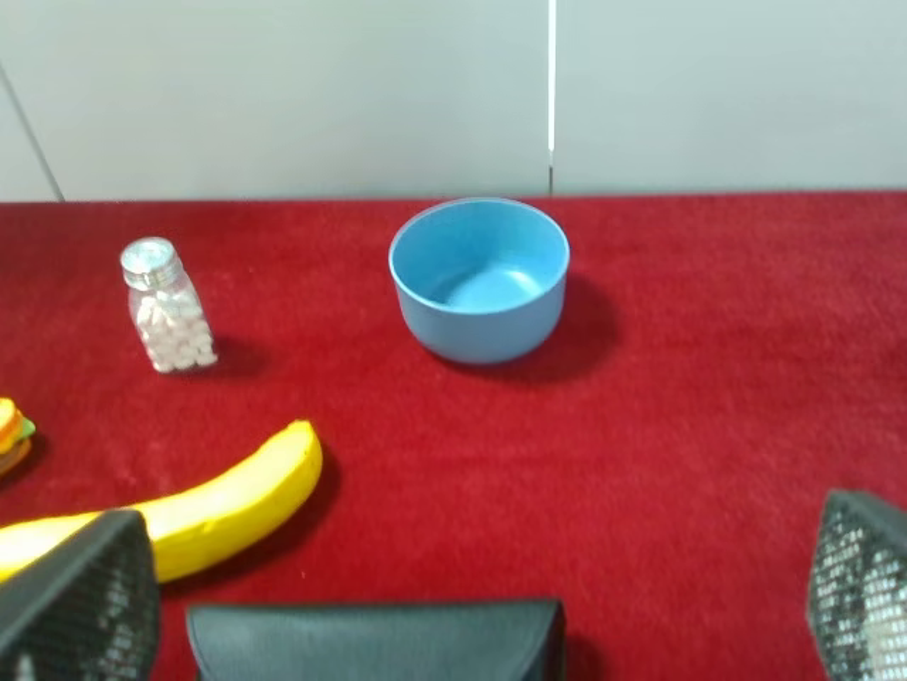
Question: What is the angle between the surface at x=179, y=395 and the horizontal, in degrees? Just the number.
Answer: 0

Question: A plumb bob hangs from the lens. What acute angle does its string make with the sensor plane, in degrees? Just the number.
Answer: 44

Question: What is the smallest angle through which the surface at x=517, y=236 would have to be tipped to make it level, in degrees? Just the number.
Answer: 85

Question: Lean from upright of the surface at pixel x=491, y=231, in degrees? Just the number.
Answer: 5

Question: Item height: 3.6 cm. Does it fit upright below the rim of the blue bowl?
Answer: yes

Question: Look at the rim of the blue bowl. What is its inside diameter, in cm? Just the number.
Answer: 10.7

